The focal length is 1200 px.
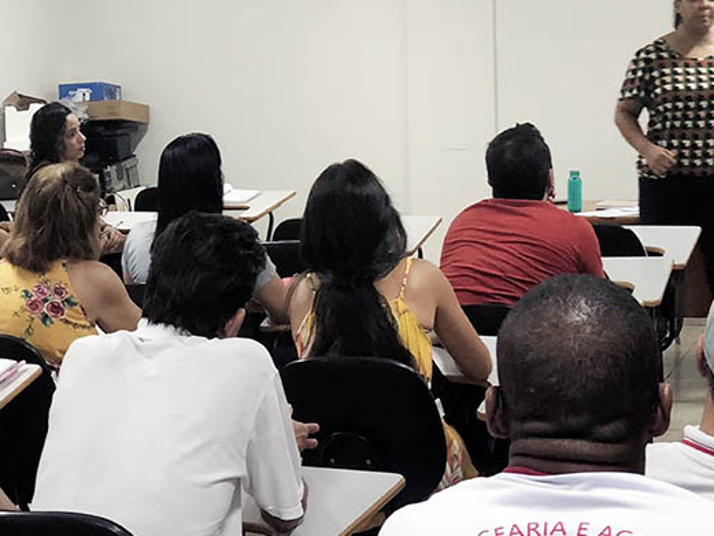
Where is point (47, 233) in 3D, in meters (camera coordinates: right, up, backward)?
(-0.84, 0.09, -3.32)

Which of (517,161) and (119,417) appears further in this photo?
(517,161)

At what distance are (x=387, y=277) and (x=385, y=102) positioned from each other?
197 inches

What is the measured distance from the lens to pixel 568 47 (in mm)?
7391

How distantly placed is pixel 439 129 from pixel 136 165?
6.81 ft

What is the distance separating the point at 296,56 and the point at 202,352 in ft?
19.6

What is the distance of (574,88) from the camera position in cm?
742

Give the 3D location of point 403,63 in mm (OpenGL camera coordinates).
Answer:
(301, 1320, -7722)

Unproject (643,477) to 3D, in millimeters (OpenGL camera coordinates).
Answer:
(289, -212, -1196)

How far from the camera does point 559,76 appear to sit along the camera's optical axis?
743 centimetres

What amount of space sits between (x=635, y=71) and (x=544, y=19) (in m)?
2.59

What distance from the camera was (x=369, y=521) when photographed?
7.96 feet

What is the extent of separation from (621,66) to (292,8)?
7.18 feet

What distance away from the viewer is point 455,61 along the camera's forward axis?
7616mm

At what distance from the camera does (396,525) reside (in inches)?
48.6

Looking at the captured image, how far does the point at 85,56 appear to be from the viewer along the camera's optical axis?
8.31 m

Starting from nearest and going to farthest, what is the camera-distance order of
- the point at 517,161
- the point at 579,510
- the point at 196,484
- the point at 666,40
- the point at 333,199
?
the point at 579,510, the point at 196,484, the point at 333,199, the point at 517,161, the point at 666,40

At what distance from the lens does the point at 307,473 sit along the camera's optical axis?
7.92 feet

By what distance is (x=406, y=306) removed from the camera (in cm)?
287

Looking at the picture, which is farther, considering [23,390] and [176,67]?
[176,67]

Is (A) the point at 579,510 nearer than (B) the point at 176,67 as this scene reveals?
Yes

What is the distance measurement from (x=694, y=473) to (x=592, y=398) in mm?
433

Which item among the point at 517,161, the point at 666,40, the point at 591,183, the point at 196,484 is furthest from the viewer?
the point at 591,183
